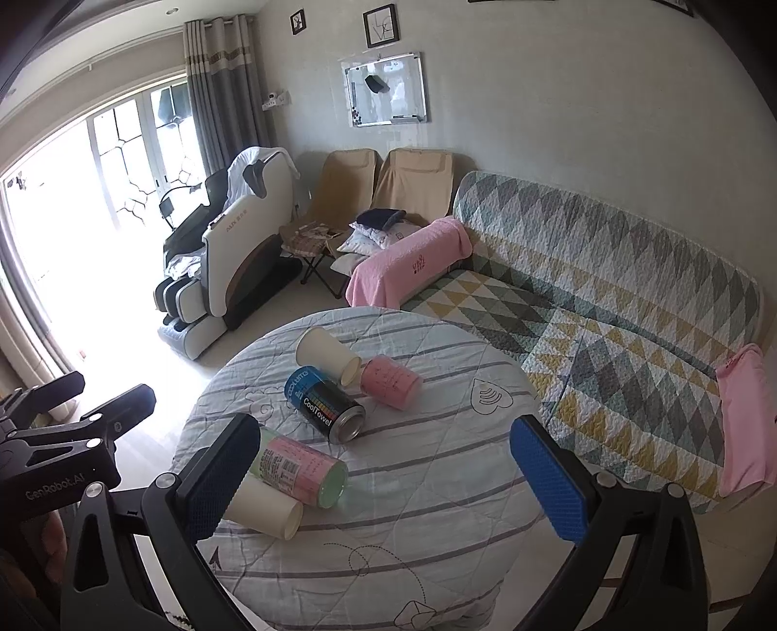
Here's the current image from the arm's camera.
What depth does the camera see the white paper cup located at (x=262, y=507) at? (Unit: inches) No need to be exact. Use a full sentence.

The estimated depth of the white paper cup located at (x=262, y=507) from the camera is 11 inches.

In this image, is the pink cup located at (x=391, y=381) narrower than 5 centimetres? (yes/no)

No.

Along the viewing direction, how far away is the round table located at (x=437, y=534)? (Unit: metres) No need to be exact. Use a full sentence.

From where the picture was taken, the round table located at (x=437, y=534) is about 0.28 metres away.

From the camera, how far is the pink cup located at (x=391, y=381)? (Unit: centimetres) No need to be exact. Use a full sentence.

Relative to the camera, the pink cup located at (x=391, y=381) sits at a depth of 39 centimetres.

